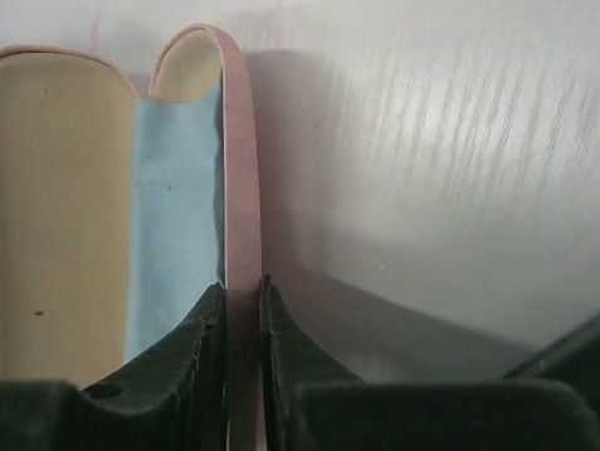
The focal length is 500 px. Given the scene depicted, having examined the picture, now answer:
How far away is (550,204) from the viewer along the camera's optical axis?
120mm

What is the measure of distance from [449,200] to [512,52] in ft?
0.128

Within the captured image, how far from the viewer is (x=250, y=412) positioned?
128 mm

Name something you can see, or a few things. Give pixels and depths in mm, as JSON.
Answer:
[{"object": "cloth", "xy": [175, 217], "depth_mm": 161}]

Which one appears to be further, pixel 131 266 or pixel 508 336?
pixel 131 266

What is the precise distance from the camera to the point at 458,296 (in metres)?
0.134

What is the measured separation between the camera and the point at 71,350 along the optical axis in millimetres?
174

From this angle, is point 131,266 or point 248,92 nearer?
point 248,92

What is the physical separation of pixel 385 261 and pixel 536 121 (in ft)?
0.176

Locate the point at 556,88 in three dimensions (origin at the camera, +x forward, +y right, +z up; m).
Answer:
(0.118, 0.059, 0.032)

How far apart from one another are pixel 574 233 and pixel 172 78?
129 millimetres

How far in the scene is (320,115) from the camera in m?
0.157

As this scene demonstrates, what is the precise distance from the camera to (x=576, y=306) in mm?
118

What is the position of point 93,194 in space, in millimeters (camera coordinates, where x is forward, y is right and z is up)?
(179, -77, 12)

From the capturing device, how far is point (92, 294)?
17.8 cm

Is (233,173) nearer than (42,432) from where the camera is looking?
No

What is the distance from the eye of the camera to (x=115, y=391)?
0.072 meters
